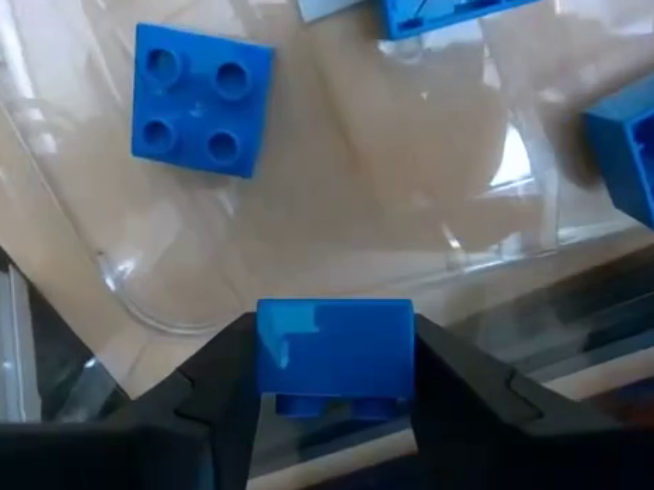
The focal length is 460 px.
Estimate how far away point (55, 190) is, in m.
0.145
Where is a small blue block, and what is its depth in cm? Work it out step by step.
Pixel: (336, 353)
Opposite edges: (335, 299), (335, 396)
Apparent size = 396 - 299 = 97 px
Real size ~ 1.9 cm
Distance = focal length * real size / apparent size = 460 * 1.9 / 97 = 9.0 cm
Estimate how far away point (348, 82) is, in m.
0.126
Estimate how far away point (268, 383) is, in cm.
9.1
